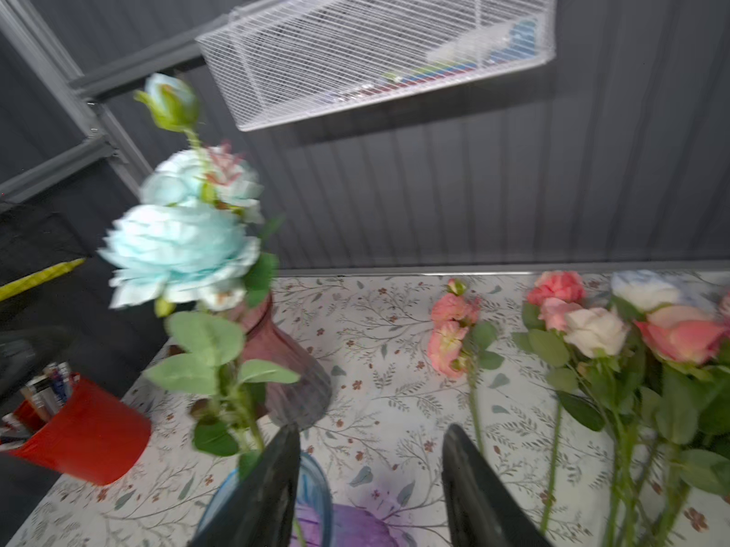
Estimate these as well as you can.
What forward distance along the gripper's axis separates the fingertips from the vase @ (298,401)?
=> ~24.4 centimeters.
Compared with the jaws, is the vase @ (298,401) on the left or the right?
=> Left.
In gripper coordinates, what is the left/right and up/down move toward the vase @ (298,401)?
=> Left by 10.0 centimeters / down by 26.5 centimeters.
